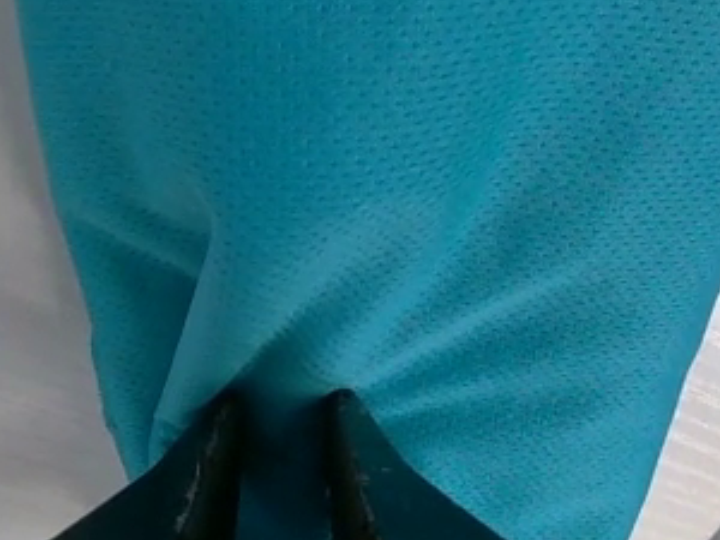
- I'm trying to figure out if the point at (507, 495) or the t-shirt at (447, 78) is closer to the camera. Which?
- The t-shirt at (447, 78)
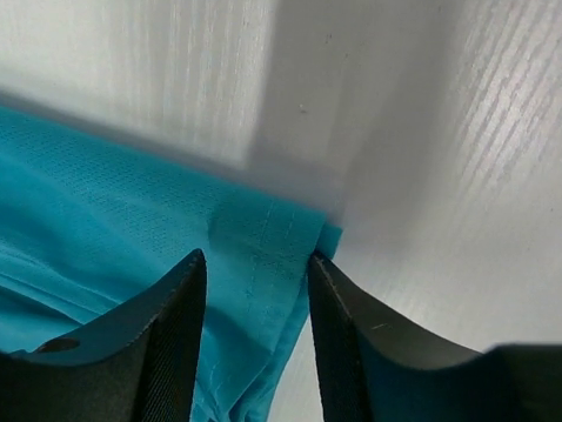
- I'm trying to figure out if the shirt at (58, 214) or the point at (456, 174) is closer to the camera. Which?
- The point at (456, 174)
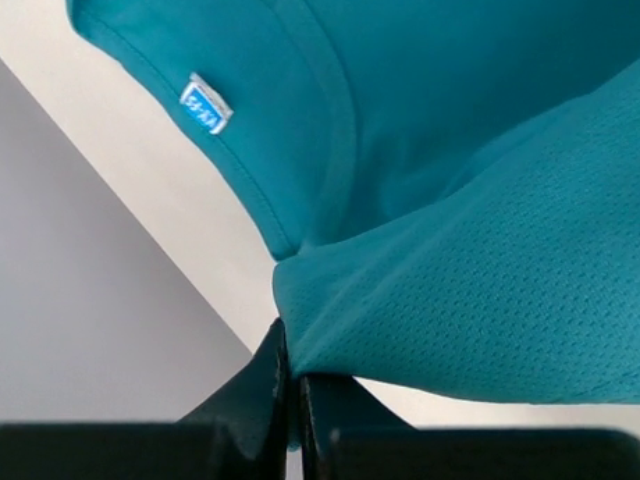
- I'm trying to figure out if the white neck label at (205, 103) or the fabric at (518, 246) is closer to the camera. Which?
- The fabric
